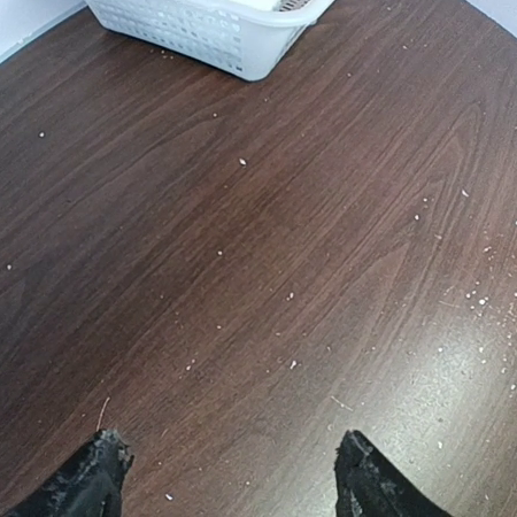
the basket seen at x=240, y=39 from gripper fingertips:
29 cm
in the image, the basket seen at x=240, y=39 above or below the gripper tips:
above
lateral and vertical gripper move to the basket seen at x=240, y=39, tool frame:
1 cm right and 13 cm up
